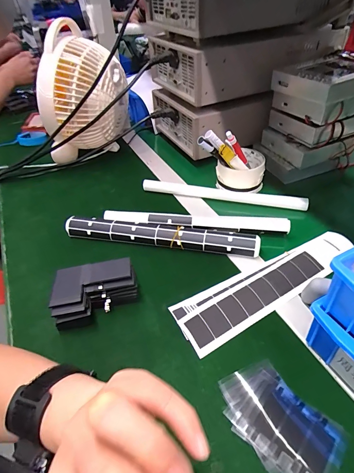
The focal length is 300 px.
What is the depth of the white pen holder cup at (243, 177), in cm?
55.4
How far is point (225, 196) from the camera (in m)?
0.517
